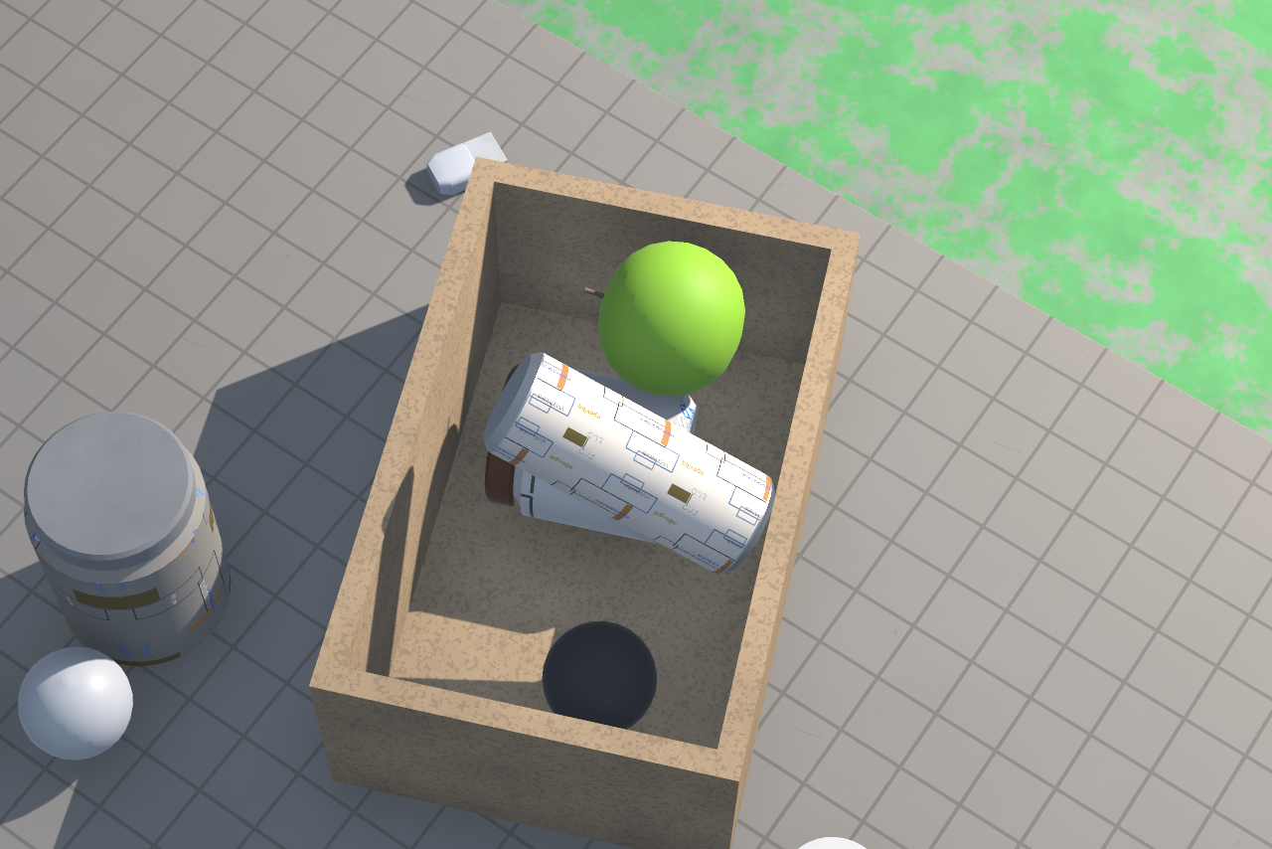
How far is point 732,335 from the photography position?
4.105 ft

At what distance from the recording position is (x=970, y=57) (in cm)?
230.7

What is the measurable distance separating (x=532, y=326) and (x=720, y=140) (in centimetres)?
16.4

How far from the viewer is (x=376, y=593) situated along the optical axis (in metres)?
1.202

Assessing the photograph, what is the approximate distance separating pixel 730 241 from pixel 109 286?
1.165ft

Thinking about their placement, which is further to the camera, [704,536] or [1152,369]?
[1152,369]

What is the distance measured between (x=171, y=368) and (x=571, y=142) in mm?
262

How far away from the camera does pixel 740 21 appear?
2.323 metres

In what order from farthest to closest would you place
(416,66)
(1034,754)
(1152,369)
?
1. (1152,369)
2. (416,66)
3. (1034,754)

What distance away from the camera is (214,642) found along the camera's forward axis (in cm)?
129.5

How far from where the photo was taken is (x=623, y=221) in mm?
1294

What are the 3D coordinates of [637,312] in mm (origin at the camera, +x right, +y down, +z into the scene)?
(1, -54, 1238)

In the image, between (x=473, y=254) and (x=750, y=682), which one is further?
(x=473, y=254)

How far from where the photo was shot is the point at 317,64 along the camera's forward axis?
147.1 centimetres

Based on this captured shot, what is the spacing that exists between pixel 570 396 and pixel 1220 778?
1.265 feet

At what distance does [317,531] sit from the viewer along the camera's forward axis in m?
1.326

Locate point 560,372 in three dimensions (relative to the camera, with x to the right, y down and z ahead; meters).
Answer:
(-0.035, -0.024, 1.181)
